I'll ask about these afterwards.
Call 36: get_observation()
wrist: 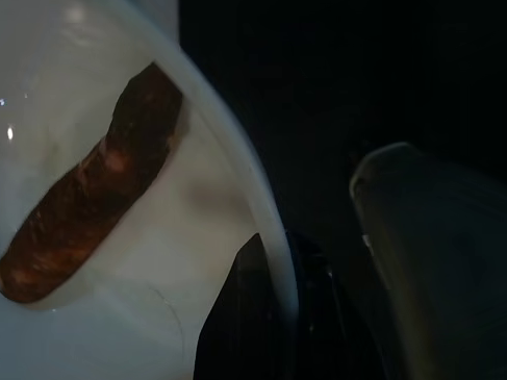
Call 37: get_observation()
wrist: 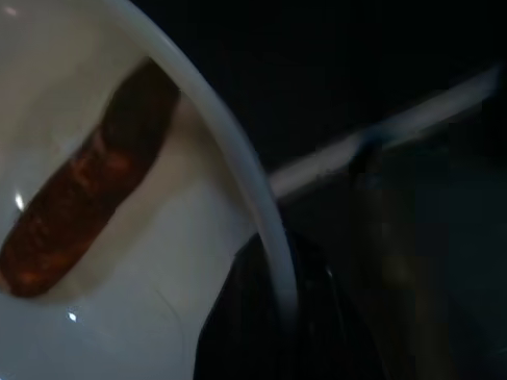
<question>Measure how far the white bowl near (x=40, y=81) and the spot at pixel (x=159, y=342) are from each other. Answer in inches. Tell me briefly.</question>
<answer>Looks like 3.7 inches.</answer>
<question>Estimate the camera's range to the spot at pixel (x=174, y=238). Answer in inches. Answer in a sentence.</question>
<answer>It's about 5.1 inches away.</answer>
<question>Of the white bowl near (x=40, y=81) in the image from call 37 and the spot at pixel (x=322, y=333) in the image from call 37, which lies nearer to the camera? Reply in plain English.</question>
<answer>The spot at pixel (x=322, y=333) in the image from call 37, by the look of it.</answer>
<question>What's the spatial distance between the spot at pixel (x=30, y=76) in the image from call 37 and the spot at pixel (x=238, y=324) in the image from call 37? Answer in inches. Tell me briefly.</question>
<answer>approx 4.2 inches</answer>
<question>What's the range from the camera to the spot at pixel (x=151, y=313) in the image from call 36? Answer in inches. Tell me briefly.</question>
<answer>5.8 inches.</answer>
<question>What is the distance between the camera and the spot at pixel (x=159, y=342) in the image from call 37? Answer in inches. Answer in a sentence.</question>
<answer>It's roughly 5.6 inches from the lens.</answer>
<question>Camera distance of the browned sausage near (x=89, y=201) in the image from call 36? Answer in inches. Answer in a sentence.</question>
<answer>The browned sausage near (x=89, y=201) in the image from call 36 sits about 5.0 inches away.</answer>
